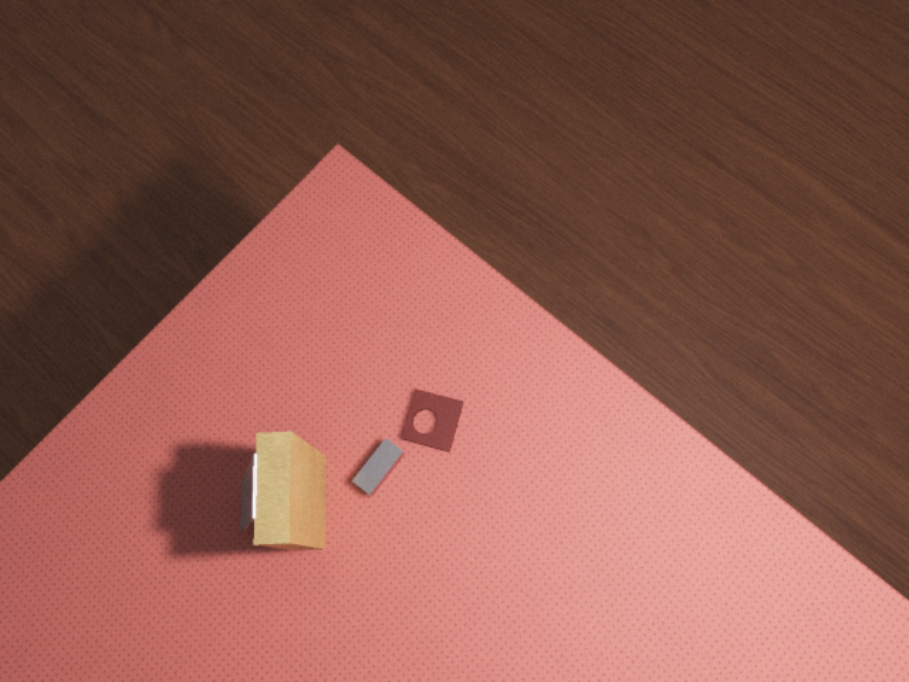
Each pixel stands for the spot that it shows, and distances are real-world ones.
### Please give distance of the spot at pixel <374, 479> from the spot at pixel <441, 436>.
10.5cm

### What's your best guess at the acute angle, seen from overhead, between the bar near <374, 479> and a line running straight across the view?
53°

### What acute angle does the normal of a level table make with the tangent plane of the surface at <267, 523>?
90°

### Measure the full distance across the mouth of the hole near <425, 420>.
3.4cm

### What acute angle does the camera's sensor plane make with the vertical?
74°

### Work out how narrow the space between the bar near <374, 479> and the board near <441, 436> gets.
1.2cm

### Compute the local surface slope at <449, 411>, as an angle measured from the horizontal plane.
0°

